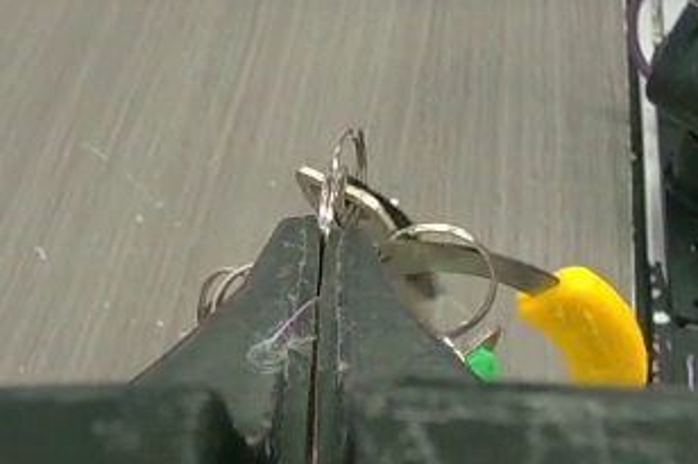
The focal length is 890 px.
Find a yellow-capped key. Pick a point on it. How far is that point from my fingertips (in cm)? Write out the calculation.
Where the fingertips would meet: pixel (313, 243), depth ≈ 14.9 cm
Yellow-capped key: pixel (581, 313), depth ≈ 17.0 cm
Ahead = object depth − fingertip depth = 17.0 − 14.9 = 2.1 cm
Right of the fingertips ≈ 5.1 cm
Down from the fingertips ≈ 1.6 cm
Total distance = √(ahead² + right² + down²) = √(2.1² + 5.1² + 1.6²) = 5.7 cm
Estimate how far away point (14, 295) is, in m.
0.595
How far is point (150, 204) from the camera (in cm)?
62.8
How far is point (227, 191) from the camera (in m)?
0.625
